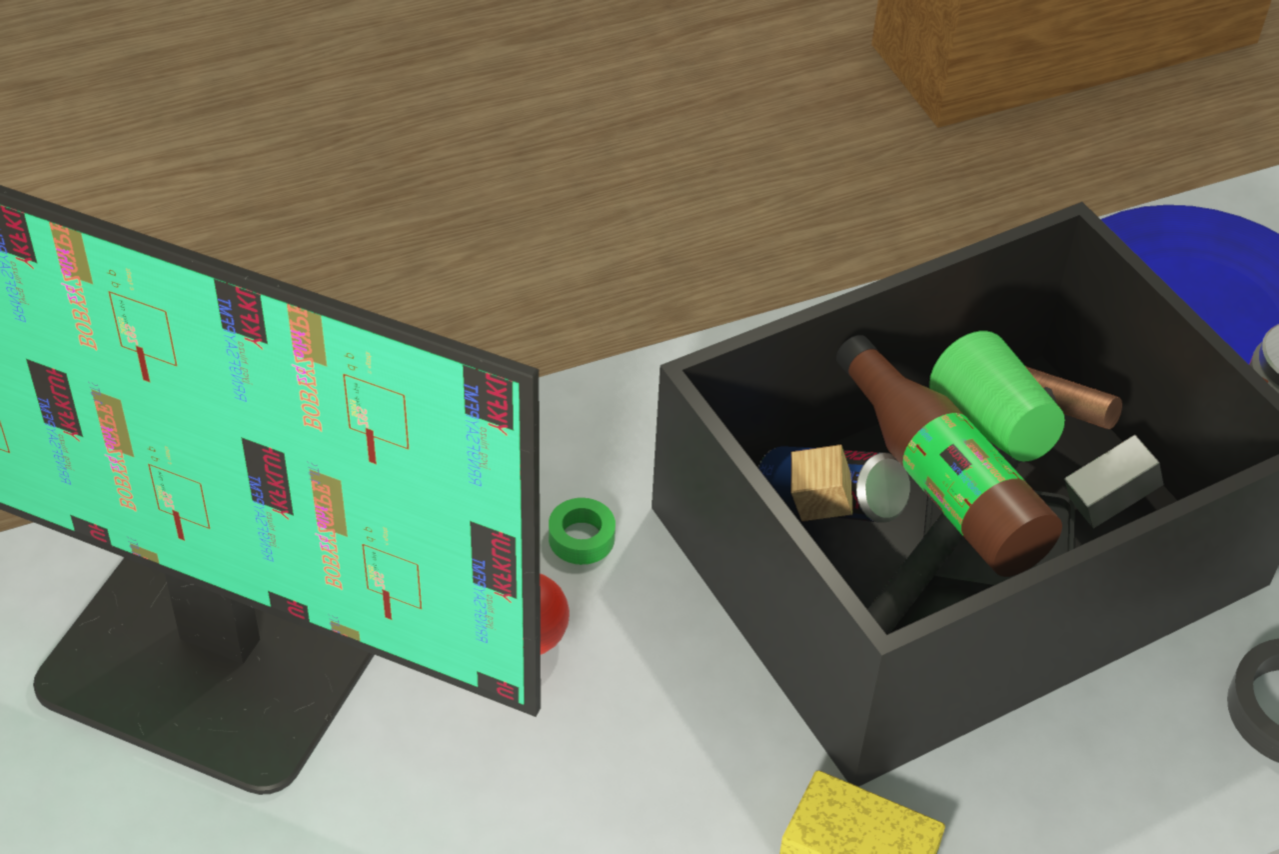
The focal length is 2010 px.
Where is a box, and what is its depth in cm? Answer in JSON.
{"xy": [1114, 481], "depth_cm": 160.1}
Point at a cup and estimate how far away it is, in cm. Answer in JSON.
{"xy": [998, 395], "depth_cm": 149.3}
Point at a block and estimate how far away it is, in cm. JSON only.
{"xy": [821, 483], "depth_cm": 147.7}
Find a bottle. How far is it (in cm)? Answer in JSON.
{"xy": [954, 464], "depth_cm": 146.3}
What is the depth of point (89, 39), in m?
3.24
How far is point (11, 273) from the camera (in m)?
1.25
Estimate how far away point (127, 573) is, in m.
1.56
